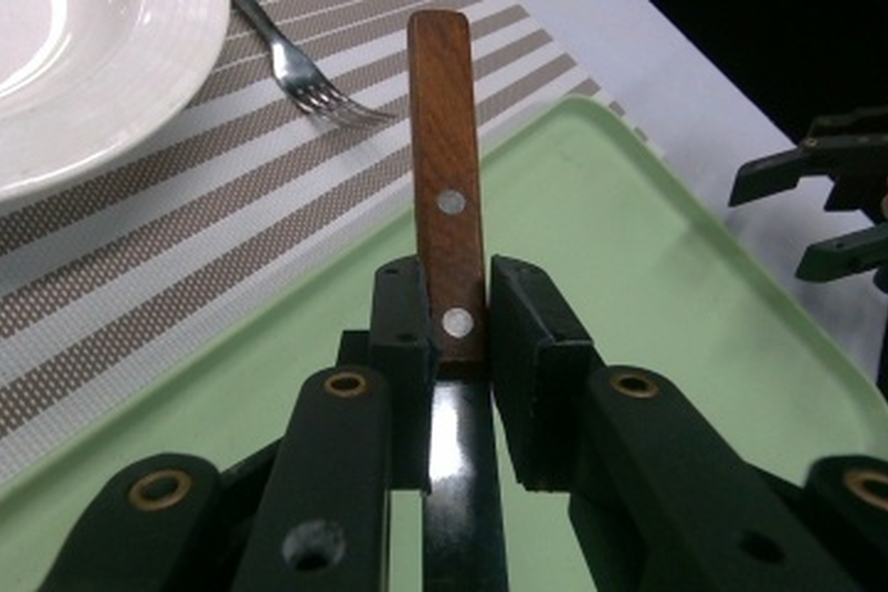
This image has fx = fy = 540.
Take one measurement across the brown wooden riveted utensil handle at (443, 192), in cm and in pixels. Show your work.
Actual span ~ 1.2 cm
Opposite edges: (414, 194), (476, 190)
Span in the image = sqrt((476 - 414)**2 + (194 - 190)**2) = 62 px
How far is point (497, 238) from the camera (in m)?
0.24
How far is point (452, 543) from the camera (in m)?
0.08
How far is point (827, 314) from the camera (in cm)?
34.4
